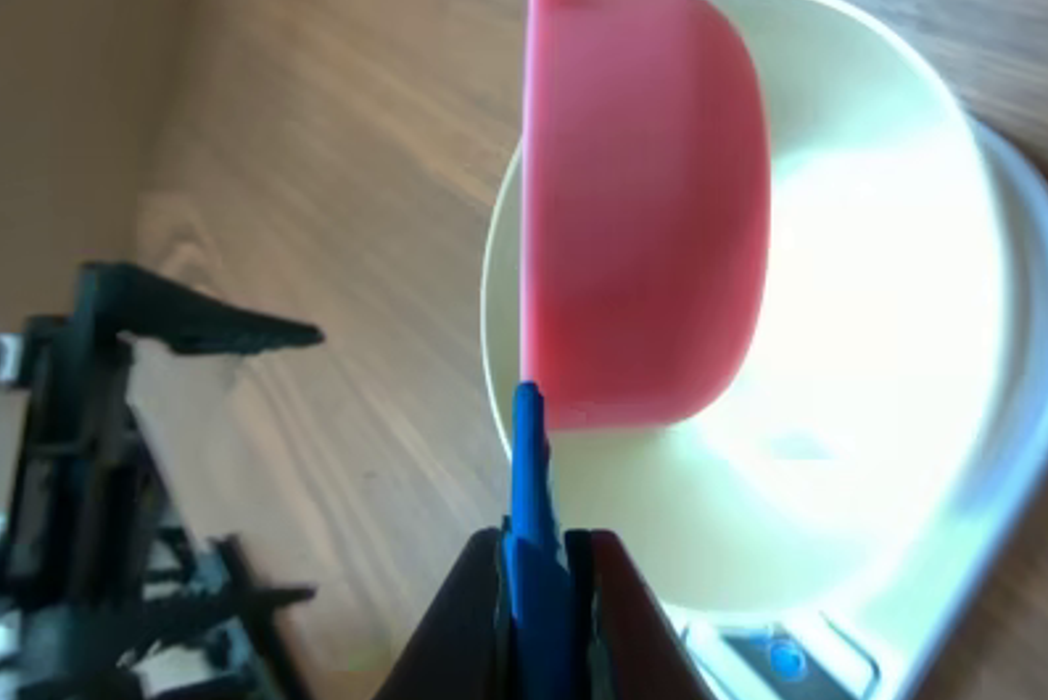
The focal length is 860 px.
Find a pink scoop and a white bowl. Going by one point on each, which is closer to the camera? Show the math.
Pink scoop: pixel (645, 244), depth ≈ 11.3 cm
White bowl: pixel (766, 500), depth ≈ 26.8 cm
Depths: 11.3 < 26.8
Answer: pink scoop
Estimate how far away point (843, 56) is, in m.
0.22
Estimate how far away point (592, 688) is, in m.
0.07
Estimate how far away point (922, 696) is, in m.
0.27
